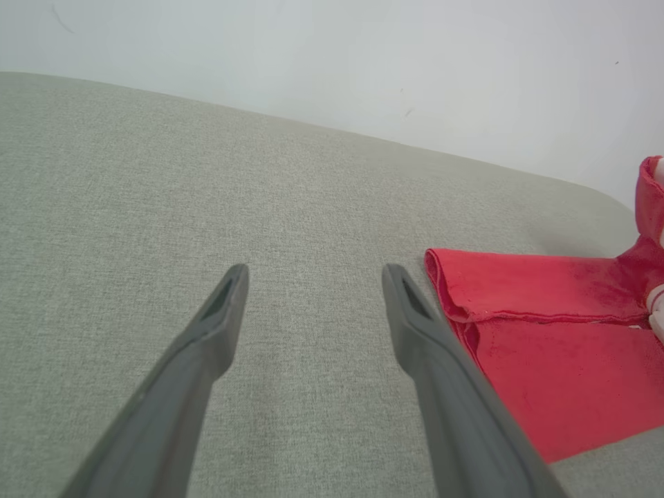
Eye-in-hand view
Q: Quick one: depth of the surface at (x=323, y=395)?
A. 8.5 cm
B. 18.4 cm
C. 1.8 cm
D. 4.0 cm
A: B. 18.4 cm
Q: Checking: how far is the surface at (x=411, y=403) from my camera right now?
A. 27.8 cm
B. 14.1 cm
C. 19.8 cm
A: C. 19.8 cm
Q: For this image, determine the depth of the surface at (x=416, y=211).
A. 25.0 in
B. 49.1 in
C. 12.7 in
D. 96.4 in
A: C. 12.7 in
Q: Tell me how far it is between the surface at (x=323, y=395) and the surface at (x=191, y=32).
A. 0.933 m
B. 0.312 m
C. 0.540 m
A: C. 0.540 m
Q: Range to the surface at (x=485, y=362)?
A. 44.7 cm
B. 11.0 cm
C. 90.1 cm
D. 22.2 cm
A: D. 22.2 cm
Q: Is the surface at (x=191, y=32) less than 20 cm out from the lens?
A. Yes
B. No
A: B. No
